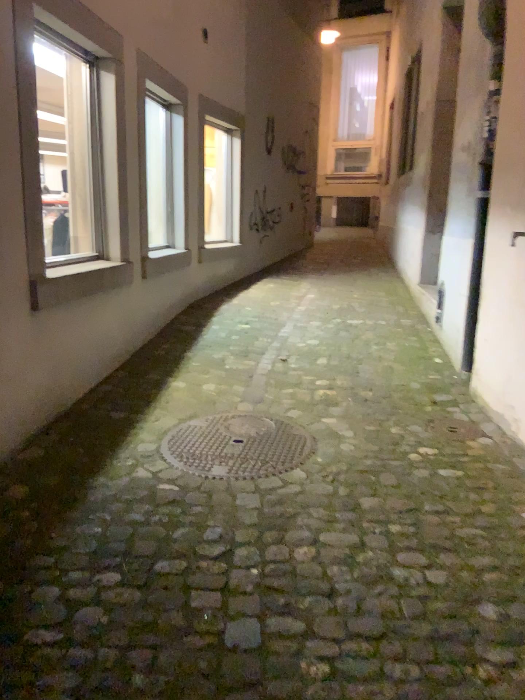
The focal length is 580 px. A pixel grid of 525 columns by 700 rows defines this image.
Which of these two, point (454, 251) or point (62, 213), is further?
point (454, 251)

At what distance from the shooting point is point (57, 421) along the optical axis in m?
2.84

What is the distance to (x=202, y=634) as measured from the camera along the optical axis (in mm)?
1557

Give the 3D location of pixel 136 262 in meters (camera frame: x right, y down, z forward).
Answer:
(-0.81, -0.52, 3.78)

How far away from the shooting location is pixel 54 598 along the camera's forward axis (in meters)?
1.68

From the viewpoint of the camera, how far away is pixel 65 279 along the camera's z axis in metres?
2.89

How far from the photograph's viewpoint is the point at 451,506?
7.04 ft

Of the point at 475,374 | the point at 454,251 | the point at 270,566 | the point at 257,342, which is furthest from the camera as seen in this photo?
the point at 257,342

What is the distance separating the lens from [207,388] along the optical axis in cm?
333

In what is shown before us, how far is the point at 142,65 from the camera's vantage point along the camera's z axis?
377 cm

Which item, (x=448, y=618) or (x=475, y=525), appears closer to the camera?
(x=448, y=618)

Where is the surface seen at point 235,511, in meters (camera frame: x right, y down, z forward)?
(-0.10, 0.61, 2.11)

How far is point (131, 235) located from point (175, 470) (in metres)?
1.81

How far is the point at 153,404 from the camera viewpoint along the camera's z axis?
308 cm

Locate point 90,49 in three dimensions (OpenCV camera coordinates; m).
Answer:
(-0.91, -1.56, 3.09)

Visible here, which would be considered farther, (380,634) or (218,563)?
(218,563)

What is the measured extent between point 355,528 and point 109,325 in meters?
2.04

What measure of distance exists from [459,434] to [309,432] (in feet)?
2.32

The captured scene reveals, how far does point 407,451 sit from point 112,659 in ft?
5.03

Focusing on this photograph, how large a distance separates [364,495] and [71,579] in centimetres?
108

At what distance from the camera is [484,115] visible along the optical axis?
314 cm

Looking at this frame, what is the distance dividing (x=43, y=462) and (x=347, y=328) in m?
2.67

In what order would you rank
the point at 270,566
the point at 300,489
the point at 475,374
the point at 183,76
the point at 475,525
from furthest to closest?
the point at 183,76 → the point at 475,374 → the point at 300,489 → the point at 475,525 → the point at 270,566
